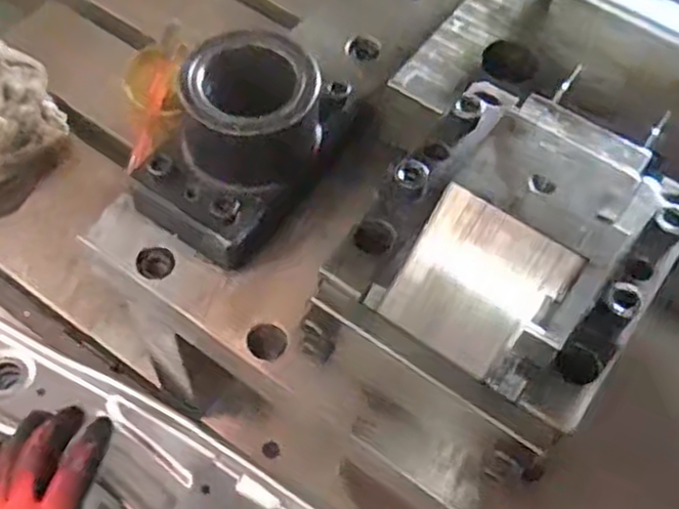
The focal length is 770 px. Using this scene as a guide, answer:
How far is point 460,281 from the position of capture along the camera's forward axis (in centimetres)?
33.3

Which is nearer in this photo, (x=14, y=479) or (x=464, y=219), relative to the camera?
(x=464, y=219)

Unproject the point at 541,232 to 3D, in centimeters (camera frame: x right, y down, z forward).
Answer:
(8.2, -0.9, 32.1)

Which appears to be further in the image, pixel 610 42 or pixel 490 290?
pixel 610 42

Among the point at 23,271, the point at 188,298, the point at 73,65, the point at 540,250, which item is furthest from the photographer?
the point at 73,65

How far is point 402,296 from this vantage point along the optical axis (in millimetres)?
342

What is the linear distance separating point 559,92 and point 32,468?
1.238 feet

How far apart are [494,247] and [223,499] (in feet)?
1.026

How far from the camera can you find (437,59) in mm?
432

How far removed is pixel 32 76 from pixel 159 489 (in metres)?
0.452

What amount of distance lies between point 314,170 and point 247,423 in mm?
228

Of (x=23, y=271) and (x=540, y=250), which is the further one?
(x=23, y=271)

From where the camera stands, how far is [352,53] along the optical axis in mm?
501

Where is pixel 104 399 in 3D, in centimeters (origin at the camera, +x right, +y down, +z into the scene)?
(-18.1, 11.2, 57.7)

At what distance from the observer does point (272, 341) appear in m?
0.395

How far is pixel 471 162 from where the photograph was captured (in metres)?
0.335

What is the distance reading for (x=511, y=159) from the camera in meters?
0.336

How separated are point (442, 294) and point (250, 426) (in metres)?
0.279

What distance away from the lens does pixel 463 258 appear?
33.2 centimetres

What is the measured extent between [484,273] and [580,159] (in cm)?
6.6

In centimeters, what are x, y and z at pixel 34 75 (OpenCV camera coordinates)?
(-30.8, -18.0, 75.8)

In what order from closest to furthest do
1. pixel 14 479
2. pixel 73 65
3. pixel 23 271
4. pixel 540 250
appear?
pixel 540 250
pixel 14 479
pixel 23 271
pixel 73 65

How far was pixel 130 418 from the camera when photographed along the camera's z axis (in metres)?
0.568
